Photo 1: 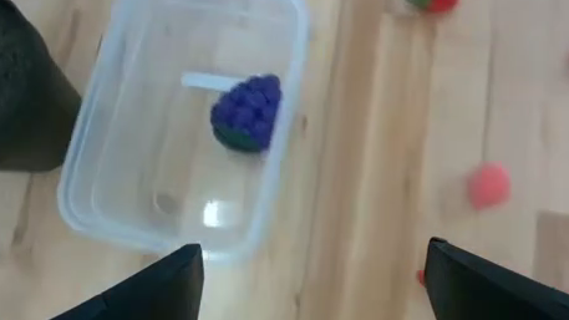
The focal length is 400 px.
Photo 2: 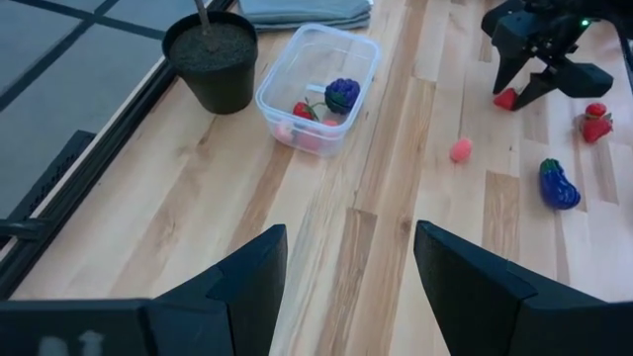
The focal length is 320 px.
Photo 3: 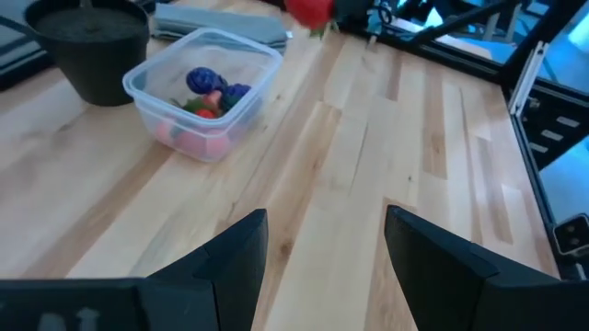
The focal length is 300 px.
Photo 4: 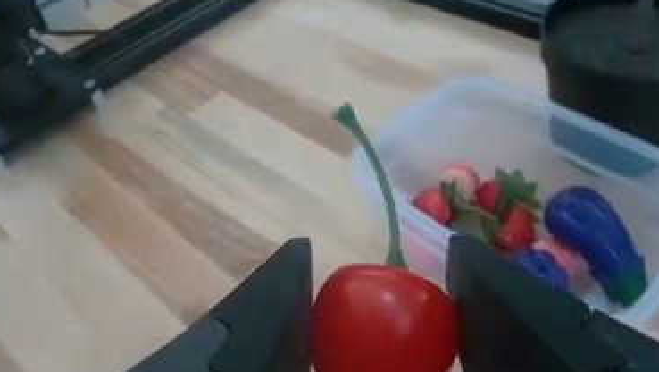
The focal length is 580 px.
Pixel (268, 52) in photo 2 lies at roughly 54 cm from the camera.
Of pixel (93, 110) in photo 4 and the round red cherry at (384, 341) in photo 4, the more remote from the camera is pixel (93, 110) in photo 4.
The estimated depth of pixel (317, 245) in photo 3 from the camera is 32 cm.
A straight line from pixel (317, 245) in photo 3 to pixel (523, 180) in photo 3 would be 37 cm long.
